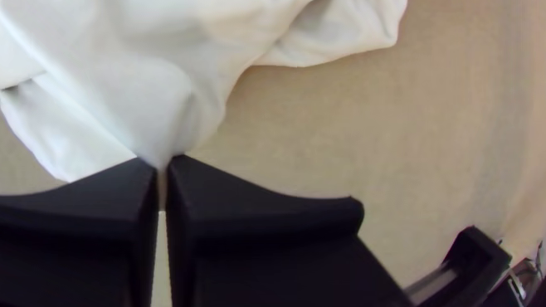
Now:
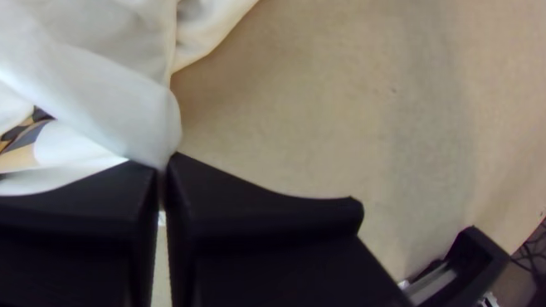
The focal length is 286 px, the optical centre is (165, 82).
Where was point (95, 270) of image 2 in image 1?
on the gripper
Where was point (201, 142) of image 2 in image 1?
[383, 81]
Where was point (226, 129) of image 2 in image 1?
[405, 74]
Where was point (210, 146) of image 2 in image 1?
[389, 87]
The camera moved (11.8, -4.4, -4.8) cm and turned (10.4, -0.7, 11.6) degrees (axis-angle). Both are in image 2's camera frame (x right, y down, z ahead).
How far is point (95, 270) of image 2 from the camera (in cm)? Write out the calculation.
In image 1: it moves with the camera, so can't triangulate
Estimated depth ≈ 3.4 cm
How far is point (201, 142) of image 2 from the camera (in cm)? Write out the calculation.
In image 1: (383, 81)
Lens distortion: too large to triangulate
Estimated depth ≈ 19.2 cm
